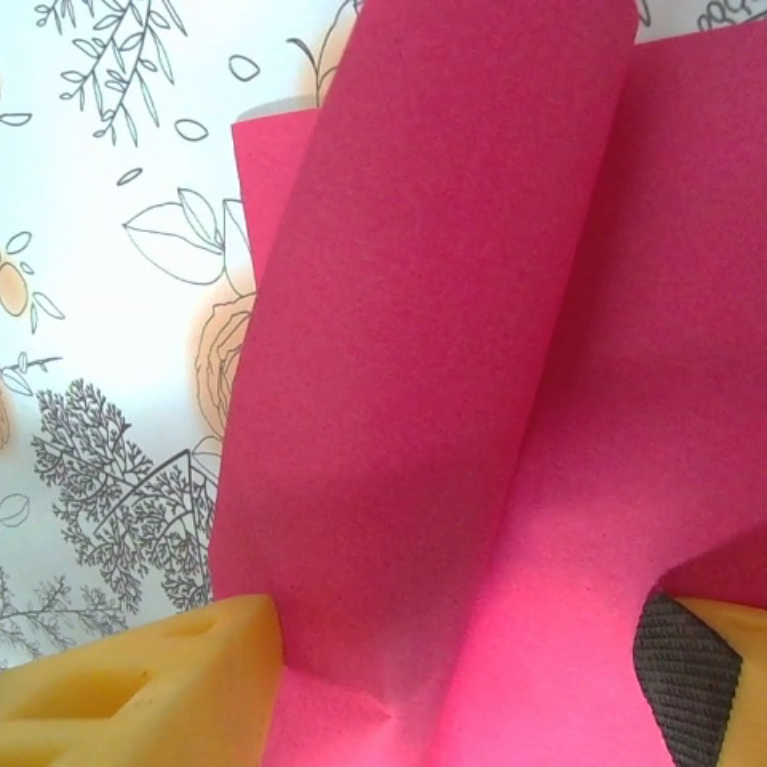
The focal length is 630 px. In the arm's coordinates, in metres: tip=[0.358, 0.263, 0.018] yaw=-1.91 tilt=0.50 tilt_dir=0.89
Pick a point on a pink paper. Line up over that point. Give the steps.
Pink paper: at (713, 424)
Where the gripper would land: (475, 620)
Gap right in the picture: about 0.030 m
Gap up in the picture: about 0.033 m
Picture right, in the arm's axes = (cos(yaw), sin(yaw)) = (cos(-1.91), sin(-1.91)) = (-0.333, -0.943)
Picture up, in the arm's axes = (-sin(yaw), cos(yaw)) = (0.943, -0.333)
Move = gap right * picture right + gap up * picture up = 0.030 * (-0.333, -0.943) + 0.033 * (0.943, -0.333) = (0.021, -0.039) m
Target = tip + move = (0.358, 0.263) + (0.021, -0.039) = (0.379, 0.224) m
Length of the move = sqrt(0.021^2 + (-0.039)^2) = 0.044 m
Already lined up (within 0.02 m)? 0.044 >= 0.02, so no
